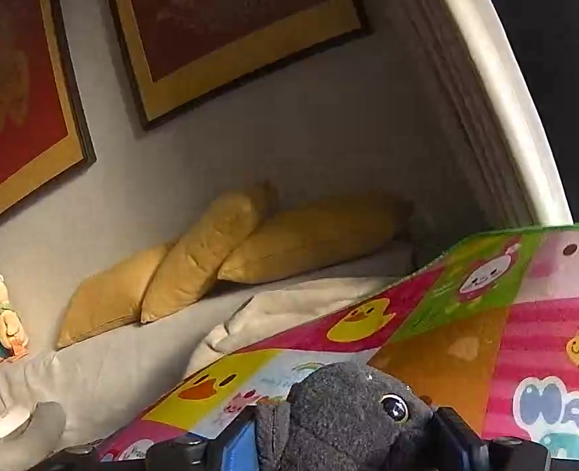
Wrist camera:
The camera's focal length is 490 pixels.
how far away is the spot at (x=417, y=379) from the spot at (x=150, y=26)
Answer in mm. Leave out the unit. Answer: 1281
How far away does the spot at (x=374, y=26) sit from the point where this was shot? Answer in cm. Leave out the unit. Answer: 113.9
